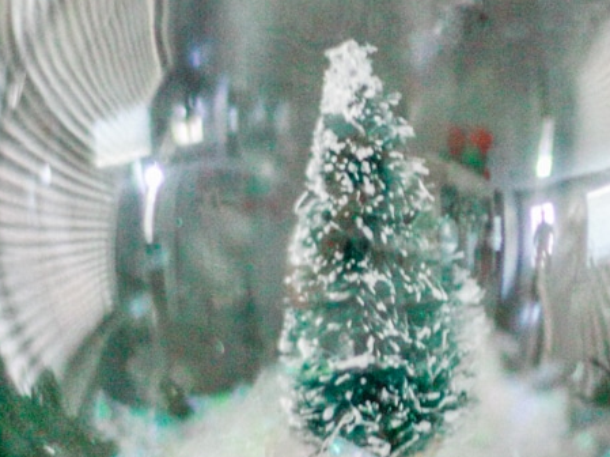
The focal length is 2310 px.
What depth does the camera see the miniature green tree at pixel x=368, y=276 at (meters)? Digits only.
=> 0.218
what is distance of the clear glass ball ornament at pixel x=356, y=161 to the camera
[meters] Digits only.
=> 0.213
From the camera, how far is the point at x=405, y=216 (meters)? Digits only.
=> 0.215
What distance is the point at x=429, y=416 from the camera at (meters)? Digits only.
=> 0.227
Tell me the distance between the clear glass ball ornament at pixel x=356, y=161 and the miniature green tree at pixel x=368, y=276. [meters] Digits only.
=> 0.012
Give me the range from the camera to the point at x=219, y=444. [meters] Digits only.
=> 0.230
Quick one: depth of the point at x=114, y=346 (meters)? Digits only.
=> 0.226
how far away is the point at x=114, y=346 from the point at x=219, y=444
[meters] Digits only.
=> 0.014
